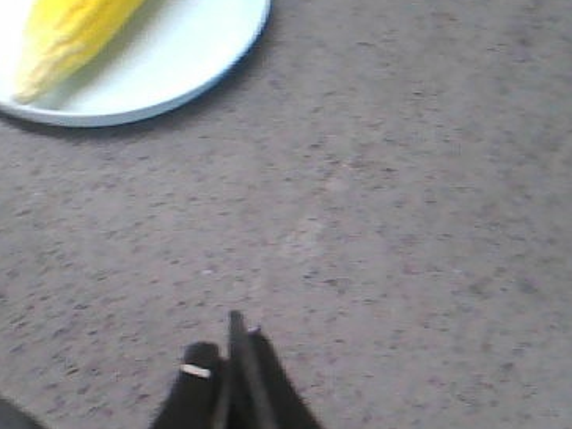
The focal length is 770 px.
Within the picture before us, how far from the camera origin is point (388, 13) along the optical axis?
0.445 m

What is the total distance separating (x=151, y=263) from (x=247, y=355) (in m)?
0.236

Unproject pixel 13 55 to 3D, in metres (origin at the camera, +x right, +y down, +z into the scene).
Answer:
(-0.141, -0.082, 0.388)

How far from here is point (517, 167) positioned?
1.290ft

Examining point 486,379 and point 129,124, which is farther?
point 129,124

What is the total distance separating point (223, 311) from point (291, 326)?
0.096 feet

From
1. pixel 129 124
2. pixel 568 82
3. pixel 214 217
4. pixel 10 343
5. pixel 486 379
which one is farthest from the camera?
pixel 568 82

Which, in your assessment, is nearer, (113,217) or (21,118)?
(113,217)

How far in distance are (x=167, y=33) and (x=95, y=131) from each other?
7.5cm

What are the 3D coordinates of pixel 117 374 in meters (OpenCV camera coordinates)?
(-0.068, 0.064, 0.307)

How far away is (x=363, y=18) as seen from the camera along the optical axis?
0.441 metres

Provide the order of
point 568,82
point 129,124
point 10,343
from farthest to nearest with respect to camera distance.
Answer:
point 568,82
point 129,124
point 10,343

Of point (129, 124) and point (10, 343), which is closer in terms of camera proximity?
point (10, 343)

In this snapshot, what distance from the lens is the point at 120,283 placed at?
0.330 m

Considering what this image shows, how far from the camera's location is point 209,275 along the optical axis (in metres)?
0.338

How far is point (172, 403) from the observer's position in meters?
0.094

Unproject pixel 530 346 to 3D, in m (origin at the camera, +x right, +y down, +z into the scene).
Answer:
(0.102, 0.055, 0.340)

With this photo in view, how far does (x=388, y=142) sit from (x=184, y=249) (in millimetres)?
120

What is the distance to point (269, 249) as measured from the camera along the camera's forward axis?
349 mm

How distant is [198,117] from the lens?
0.386m

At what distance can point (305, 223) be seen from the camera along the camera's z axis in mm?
359

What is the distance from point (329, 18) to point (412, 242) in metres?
0.149

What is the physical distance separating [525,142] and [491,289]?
0.299ft
